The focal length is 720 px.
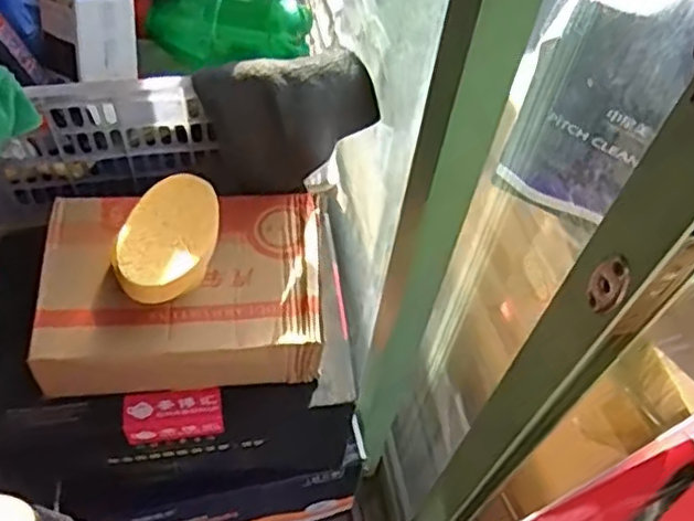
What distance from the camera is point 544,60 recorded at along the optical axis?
71.4cm

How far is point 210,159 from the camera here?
86.0 cm

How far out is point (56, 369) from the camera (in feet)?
2.38

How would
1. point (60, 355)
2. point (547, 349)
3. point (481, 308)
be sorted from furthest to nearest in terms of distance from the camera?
1. point (481, 308)
2. point (60, 355)
3. point (547, 349)

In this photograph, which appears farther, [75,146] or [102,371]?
[75,146]

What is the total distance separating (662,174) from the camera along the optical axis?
0.36 m

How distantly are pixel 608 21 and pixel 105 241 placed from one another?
56.0 centimetres

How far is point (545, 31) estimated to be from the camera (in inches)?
27.57

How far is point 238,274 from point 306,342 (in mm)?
110

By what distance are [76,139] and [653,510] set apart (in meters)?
0.70

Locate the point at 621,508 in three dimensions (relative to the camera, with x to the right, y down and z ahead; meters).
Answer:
(0.148, 0.133, 0.387)

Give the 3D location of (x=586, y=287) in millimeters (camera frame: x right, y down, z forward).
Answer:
(149, 17, 446)

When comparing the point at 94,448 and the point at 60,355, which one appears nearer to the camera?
the point at 60,355

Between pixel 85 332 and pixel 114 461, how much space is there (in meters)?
0.20

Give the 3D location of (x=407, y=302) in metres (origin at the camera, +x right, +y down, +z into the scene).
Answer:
(0.062, 0.044, 0.739)

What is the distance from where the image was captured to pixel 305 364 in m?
0.76

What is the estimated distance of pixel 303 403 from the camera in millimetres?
800

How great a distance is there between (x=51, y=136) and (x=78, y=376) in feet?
0.94

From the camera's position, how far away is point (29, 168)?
2.738 feet

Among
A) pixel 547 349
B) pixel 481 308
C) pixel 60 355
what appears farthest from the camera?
pixel 481 308

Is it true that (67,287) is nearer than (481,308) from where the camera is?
Yes

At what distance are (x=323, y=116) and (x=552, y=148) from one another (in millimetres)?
246

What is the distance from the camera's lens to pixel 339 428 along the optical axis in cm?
87.1
